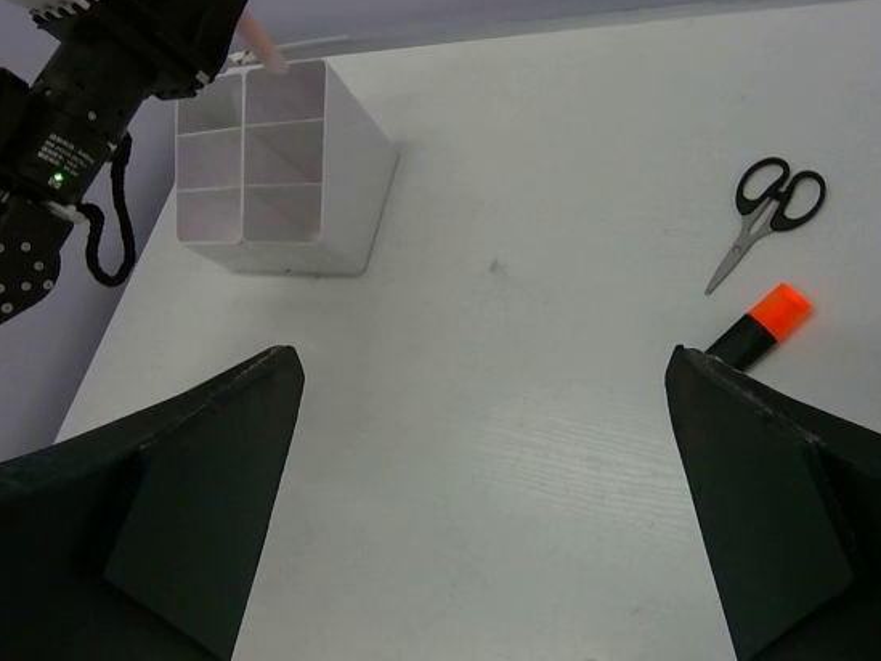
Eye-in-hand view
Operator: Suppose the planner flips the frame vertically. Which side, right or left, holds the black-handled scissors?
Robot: right
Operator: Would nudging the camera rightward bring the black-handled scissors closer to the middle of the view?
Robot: yes
